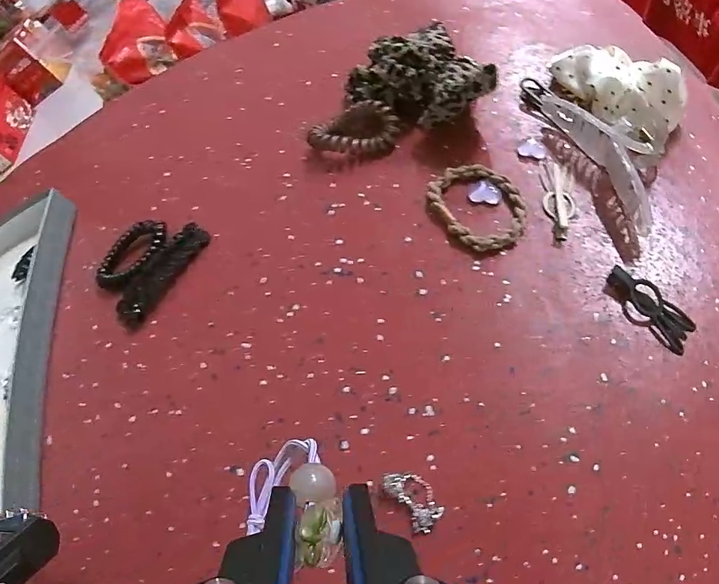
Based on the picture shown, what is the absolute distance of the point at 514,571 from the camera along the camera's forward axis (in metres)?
0.168

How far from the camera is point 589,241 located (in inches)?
9.02

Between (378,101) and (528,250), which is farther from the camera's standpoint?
(378,101)

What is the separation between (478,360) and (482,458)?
0.047 metres

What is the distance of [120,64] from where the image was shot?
1.863 feet

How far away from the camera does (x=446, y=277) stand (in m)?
0.239

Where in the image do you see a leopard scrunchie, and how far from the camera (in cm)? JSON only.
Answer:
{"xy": [418, 74], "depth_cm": 27.0}

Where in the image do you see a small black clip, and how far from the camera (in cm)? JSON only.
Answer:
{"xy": [650, 309], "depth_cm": 20.1}

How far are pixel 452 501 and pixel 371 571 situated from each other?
5.15 inches

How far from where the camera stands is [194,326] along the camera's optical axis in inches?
10.47

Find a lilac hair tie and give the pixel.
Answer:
(313,481)

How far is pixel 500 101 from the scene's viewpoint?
28.8 centimetres

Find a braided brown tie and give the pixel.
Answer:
(478, 208)

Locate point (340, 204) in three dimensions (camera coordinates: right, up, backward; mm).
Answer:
(-11, 54, -278)

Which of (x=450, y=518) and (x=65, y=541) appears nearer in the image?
(x=450, y=518)

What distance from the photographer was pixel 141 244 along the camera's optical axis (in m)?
0.312

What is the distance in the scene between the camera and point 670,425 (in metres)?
0.177

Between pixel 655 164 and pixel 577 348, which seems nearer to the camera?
pixel 577 348

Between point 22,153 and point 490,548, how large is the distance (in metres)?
2.387

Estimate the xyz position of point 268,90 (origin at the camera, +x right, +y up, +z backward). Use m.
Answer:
(-0.070, 0.171, -0.353)

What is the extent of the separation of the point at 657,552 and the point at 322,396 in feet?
0.606
